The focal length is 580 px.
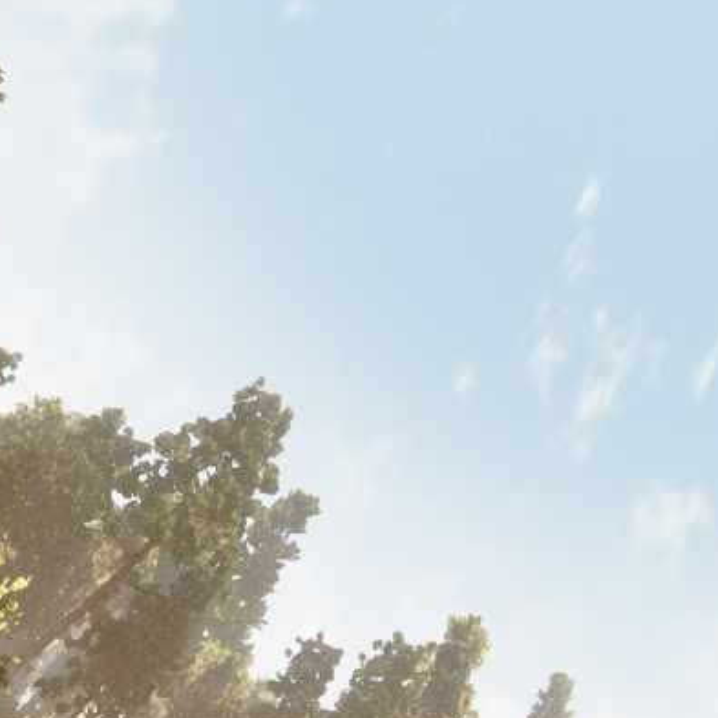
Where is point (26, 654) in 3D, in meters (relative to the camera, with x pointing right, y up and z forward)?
(-33.78, -30.23, 54.78)

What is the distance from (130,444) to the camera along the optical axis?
73.2 metres

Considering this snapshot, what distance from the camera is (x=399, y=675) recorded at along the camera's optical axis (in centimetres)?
7524

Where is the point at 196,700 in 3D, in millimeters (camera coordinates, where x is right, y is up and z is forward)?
(-20772, -43757, 69038)

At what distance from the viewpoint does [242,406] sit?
248 feet

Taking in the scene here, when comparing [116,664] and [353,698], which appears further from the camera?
[353,698]

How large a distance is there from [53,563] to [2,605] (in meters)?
38.4

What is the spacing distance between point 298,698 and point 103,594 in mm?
29604

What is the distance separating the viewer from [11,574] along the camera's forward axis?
63101mm

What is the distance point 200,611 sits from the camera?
66.4 metres

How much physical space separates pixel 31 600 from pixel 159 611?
14.1 meters

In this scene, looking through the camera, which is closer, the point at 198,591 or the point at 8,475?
the point at 8,475

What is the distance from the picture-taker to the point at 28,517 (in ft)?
214

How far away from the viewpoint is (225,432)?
7187 cm

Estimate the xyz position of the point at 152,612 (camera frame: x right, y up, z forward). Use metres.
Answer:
(-23.47, -29.06, 62.33)

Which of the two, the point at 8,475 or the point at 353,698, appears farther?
the point at 353,698

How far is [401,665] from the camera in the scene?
7563 cm

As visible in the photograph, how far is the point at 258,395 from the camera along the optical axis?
77344mm

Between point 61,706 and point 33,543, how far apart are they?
18.7 metres

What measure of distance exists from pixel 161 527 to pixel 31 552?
17.3 meters

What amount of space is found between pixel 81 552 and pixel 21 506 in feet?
33.0
